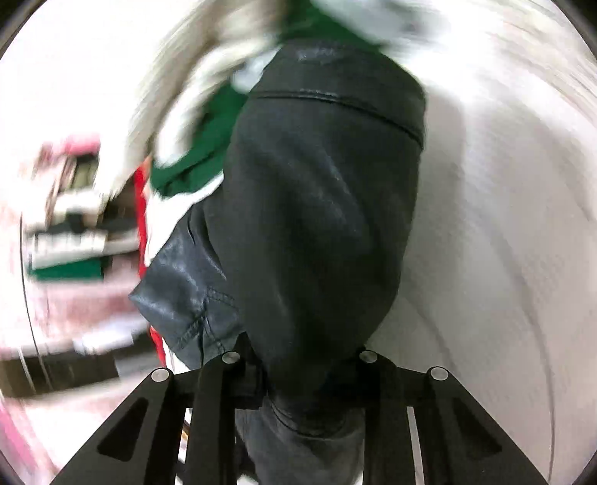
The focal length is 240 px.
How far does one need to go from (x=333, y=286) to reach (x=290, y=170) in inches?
1.60

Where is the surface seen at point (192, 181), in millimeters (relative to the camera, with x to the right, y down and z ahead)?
(-125, -73, 253)

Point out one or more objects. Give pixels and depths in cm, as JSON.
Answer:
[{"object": "green garment", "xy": [200, 144], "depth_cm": 19.1}]

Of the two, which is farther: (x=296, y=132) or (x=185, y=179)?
(x=185, y=179)

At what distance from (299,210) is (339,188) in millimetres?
15

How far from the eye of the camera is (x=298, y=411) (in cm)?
7.3

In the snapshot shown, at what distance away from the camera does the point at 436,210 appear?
11.2 cm

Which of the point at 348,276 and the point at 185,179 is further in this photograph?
the point at 185,179

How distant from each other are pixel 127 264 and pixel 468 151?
1770 mm

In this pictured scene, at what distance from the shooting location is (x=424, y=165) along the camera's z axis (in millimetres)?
114

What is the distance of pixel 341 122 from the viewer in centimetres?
7.1

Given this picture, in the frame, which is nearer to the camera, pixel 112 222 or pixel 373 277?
pixel 373 277

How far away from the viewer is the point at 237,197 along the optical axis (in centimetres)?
8.3

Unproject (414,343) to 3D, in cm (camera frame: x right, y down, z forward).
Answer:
(7.3, 6.2, 12.4)

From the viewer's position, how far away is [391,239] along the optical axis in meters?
0.079

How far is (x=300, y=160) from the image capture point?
7.4 centimetres

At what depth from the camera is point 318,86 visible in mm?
71

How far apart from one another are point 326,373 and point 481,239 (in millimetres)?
99
